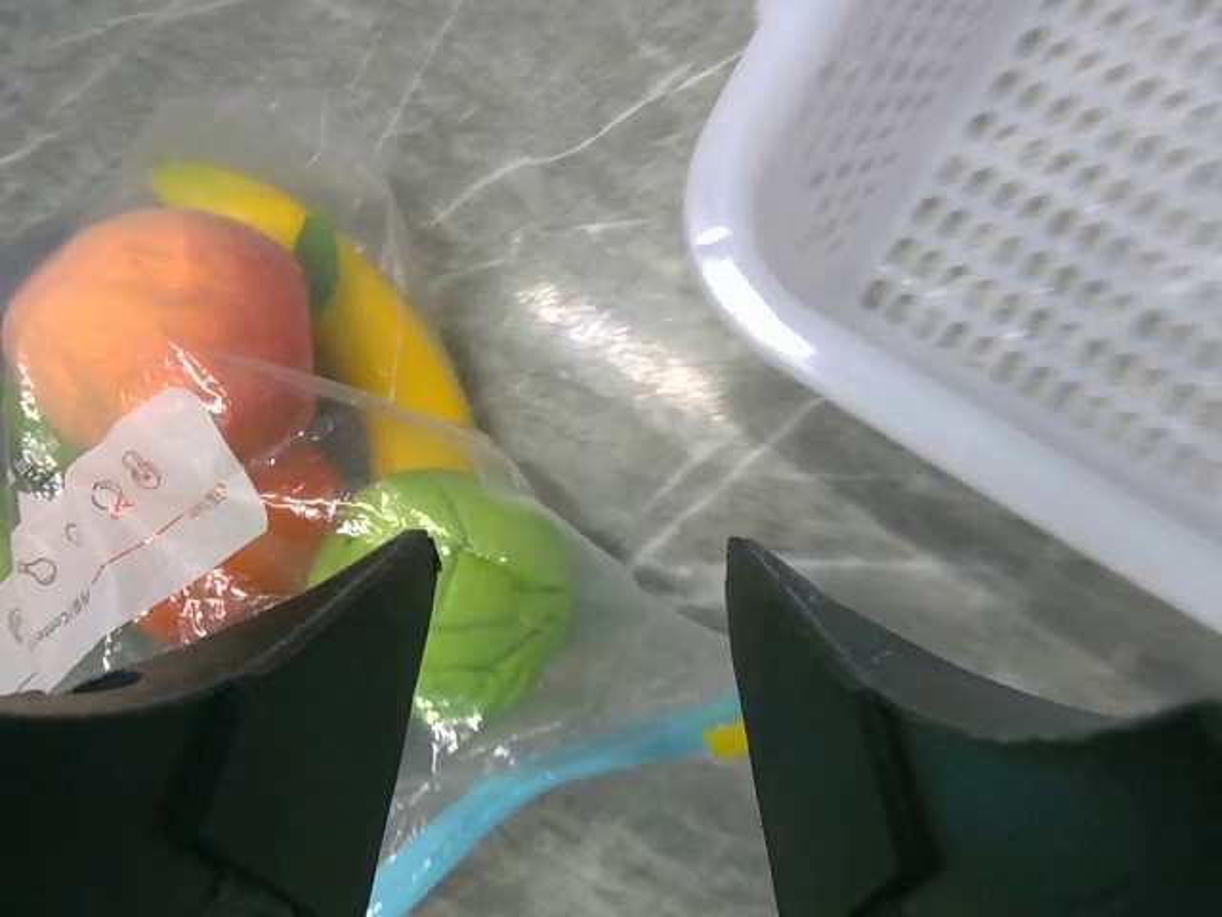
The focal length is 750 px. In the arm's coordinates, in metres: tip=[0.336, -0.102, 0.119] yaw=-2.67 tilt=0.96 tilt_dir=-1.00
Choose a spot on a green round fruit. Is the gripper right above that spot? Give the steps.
Green round fruit: at (503, 602)
Where the gripper would land: (635, 536)
Error right in the image ≈ -0.023 m
Error up in the image ≈ -0.015 m
Image right, in the arm's axes = (cos(yaw), sin(yaw)) = (cos(-2.67), sin(-2.67)) = (-0.891, -0.454)
Image up, in the arm's axes = (-sin(yaw), cos(yaw)) = (0.454, -0.891)
Move = error right · image right + error up · image up = -0.023 · (-0.891, -0.454) + (-0.015) · (0.454, -0.891) = (0.014, 0.024) m
New position = tip + move = (0.336, -0.102) + (0.014, 0.024) = (0.350, -0.078) m
Distance to move = √(0.014² + 0.024²) = 0.028 m
Lined up (within 0.02 m)? 0.028 ≥ 0.02, so no
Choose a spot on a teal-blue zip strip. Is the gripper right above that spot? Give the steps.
Teal-blue zip strip: at (669, 736)
Where the gripper would land: (635, 536)
Error right in the image ≈ 0.018 m
Error up in the image ≈ -0.045 m
Image right, in the arm's axes = (cos(yaw), sin(yaw)) = (cos(-2.67), sin(-2.67)) = (-0.891, -0.454)
Image up, in the arm's axes = (-sin(yaw), cos(yaw)) = (0.454, -0.891)
Move = error right · image right + error up · image up = 0.018 · (-0.891, -0.454) + (-0.045) · (0.454, -0.891) = (-0.036, 0.032) m
New position = tip + move = (0.336, -0.102) + (-0.036, 0.032) = (0.300, -0.070) m
Distance to move = √((-0.036)² + 0.032²) = 0.048 m
Lined up (within 0.02 m)? 0.048 ≥ 0.02, so no
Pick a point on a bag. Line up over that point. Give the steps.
Bag: at (235, 409)
Where the gripper would land: (635, 536)
Error right in the image ≈ -0.080 m
Error up in the image ≈ 0.030 m
Image right, in the arm's axes = (cos(yaw), sin(yaw)) = (cos(-2.67), sin(-2.67)) = (-0.891, -0.454)
Image up, in the arm's axes = (-sin(yaw), cos(yaw)) = (0.454, -0.891)
Move = error right · image right + error up · image up = -0.080 · (-0.891, -0.454) + 0.030 · (0.454, -0.891) = (0.085, 0.010) m
New position = tip + move = (0.336, -0.102) + (0.085, 0.010) = (0.421, -0.092) m
Distance to move = √(0.085² + 0.010²) = 0.086 m
Lined up to begin with (within 0.02 m)? 0.086 ≥ 0.02, so no
